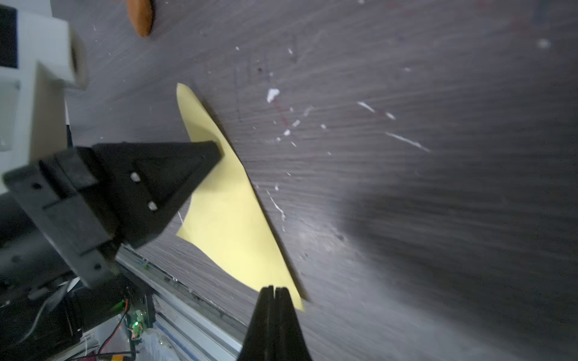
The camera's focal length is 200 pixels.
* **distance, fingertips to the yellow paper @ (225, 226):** 10.6 cm
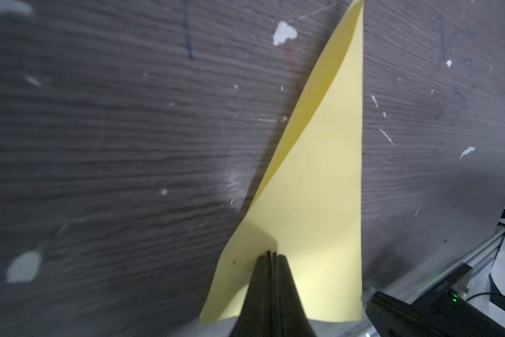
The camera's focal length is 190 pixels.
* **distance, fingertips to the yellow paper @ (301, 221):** 3.0 cm
